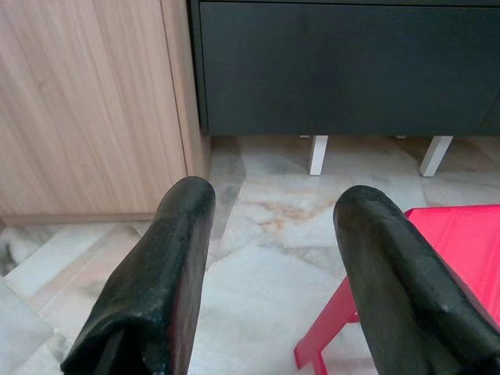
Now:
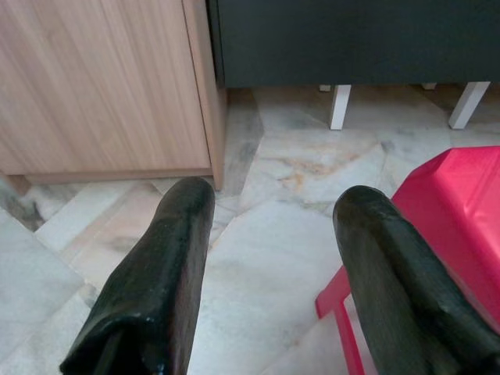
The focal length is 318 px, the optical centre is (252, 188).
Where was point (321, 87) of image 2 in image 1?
[301, 135]
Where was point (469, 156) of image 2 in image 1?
[431, 215]
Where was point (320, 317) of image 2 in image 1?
[299, 367]
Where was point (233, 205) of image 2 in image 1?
[214, 249]
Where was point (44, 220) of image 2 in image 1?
[16, 264]
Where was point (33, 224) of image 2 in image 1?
[3, 268]
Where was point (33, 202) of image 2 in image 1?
[6, 244]
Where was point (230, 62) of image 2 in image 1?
[214, 111]
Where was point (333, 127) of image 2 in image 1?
[312, 173]
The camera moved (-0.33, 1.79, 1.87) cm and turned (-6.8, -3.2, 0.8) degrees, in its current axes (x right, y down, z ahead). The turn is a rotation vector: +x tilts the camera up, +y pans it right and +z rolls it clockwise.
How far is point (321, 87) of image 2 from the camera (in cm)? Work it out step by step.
Match in image 1: (301, 135)
Lens distortion: small
Without the rotation = (301, 135) rotated by (6.8, 3.2, -0.8) degrees = (320, 94)
Parallax in y = 94 - 87 = 7 px, too small to triangulate
Estimated depth ≈ 124.0 cm
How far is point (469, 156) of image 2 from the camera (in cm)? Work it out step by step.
Match in image 1: (431, 215)
Lens distortion: small
Without the rotation = (431, 215) rotated by (6.8, 3.2, -0.8) degrees = (455, 175)
Parallax in y = 175 - 156 = 19 px
Pixels from centre = 175 - 188 = -13 px
Depth = (focal length · move down - pixels from centre · move ahead) / parallax = (318 · 1.79 - (-13) · 1.87) / 19 = (569.22 - (-24.31)) / 19 = 593.53 / 19 = 31.2 cm
